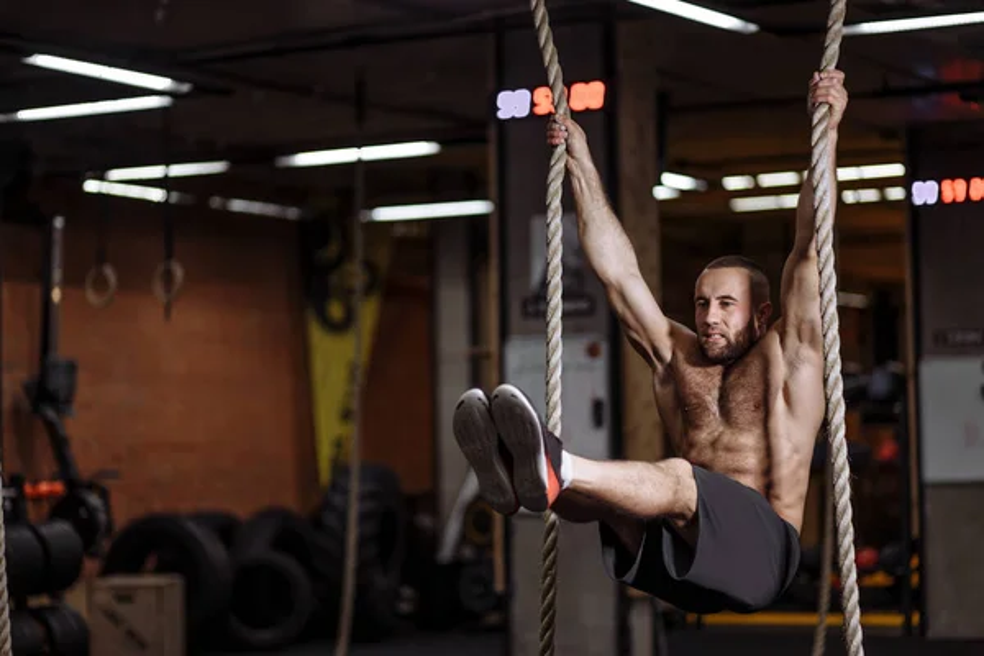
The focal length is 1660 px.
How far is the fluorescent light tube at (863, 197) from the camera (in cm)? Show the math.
Endpoints: (841, 197), (881, 194)
Physical size ≈ 31.6 cm
Size in pixels = √((881 − 841)² + (197 − 194)²) = 40 px
Distance from the camera = focal length × physical size / size in pixels = 1660 × 31.6 / 40 = 1311.4 cm
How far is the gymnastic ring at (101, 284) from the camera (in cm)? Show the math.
Endpoints: (101, 264), (101, 307)
Physical size ≈ 27.4 cm
Size in pixels = 307 − 264 = 43 px
Distance from the camera = focal length × physical size / size in pixels = 1660 × 27.4 / 43 = 1057.8 cm
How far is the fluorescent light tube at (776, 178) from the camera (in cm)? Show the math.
Endpoints: (756, 181), (800, 177)
Physical size ≈ 32.9 cm
Size in pixels = √((800 − 756)² + (181 − 177)²) = 44 px
Distance from the camera = focal length × physical size / size in pixels = 1660 × 32.9 / 44 = 1241.2 cm
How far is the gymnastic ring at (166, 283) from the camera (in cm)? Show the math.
Endpoints: (174, 258), (164, 303)
Physical size ≈ 29.2 cm
Size in pixels = √((174 − 164)² + (303 − 258)²) = 46 px
Distance from the camera = focal length × physical size / size in pixels = 1660 × 29.2 / 46 = 1053.7 cm
